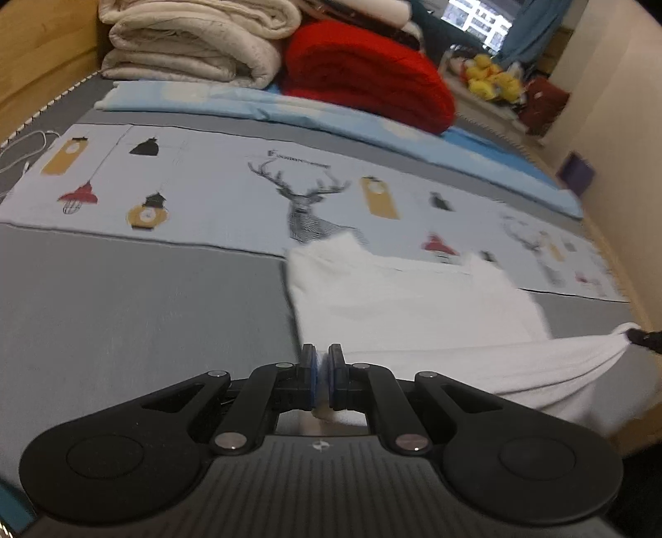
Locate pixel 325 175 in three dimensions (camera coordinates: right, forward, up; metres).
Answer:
(0.005, 0.572, 0.196)

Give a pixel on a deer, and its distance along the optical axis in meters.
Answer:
[306,207], 0.493 meters

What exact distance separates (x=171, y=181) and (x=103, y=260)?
0.18 meters

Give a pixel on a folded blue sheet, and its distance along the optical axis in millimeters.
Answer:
(290, 108), 689 millimeters

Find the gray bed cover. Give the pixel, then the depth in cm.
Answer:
[124, 298], 30.4 cm

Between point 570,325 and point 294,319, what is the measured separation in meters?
0.64

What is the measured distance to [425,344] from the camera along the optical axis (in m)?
0.39

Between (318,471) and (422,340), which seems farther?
(422,340)

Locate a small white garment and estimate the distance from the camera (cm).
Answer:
(414,298), 43.4 cm

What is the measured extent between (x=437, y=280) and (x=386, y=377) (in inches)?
16.27

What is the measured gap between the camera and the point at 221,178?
479mm

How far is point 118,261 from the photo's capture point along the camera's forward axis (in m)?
0.33

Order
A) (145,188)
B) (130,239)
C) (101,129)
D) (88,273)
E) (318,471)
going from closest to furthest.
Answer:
(318,471) < (88,273) < (130,239) < (145,188) < (101,129)

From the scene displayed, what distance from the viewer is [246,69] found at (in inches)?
26.94

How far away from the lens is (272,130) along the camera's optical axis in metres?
0.63

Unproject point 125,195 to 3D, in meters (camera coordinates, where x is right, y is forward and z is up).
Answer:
(-0.306, 0.394, 0.126)

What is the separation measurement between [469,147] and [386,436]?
3.993 feet

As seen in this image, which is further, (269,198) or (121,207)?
(269,198)

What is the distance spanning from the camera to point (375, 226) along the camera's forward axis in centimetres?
51.6

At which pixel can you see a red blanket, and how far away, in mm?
(364, 70), 728 mm

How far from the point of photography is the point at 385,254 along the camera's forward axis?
0.48 metres

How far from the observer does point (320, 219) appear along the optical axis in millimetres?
486
